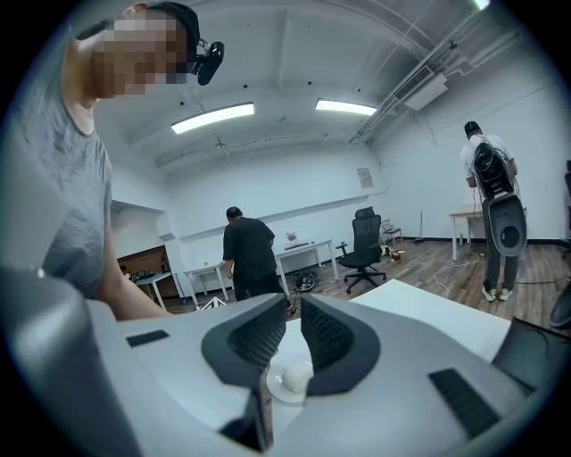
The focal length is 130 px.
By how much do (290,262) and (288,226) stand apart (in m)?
0.80

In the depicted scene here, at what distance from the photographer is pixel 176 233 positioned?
241.2 cm

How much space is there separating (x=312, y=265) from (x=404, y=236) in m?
2.63

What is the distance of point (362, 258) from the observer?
5.546 feet

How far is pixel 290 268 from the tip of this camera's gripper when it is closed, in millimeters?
2889

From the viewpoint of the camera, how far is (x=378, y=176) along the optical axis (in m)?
3.25

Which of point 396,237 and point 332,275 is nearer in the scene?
point 332,275

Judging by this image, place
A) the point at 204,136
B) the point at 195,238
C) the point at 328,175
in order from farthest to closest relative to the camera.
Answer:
1. the point at 328,175
2. the point at 195,238
3. the point at 204,136

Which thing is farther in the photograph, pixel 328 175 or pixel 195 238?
pixel 328 175

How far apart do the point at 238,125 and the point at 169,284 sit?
12.203ft

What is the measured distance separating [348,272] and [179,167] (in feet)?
13.65

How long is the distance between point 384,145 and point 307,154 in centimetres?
215.4

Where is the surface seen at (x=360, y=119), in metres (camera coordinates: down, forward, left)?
(-2.502, 2.430, -1.644)

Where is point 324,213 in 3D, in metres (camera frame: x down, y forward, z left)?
(-0.294, 3.003, -0.777)

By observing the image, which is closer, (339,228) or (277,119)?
(277,119)

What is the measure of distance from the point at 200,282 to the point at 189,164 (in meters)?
2.63

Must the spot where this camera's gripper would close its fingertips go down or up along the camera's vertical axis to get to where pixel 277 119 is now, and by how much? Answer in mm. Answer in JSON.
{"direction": "up", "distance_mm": 2104}

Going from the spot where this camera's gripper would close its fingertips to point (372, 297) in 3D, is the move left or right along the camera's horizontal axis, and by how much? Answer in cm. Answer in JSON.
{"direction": "right", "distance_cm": 34.4}

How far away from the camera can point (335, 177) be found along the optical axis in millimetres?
3025

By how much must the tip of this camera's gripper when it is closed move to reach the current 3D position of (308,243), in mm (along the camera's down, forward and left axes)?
(219, 2089, -306)

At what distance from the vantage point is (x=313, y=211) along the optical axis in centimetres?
296.4

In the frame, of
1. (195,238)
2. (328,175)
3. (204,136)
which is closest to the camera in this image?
(204,136)

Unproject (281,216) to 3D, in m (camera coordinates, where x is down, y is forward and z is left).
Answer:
(-0.218, 2.851, 0.183)

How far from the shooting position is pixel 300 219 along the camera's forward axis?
114.72 inches

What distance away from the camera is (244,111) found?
4.532ft

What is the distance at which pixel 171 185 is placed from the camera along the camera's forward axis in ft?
7.95

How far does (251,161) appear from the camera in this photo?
2713mm
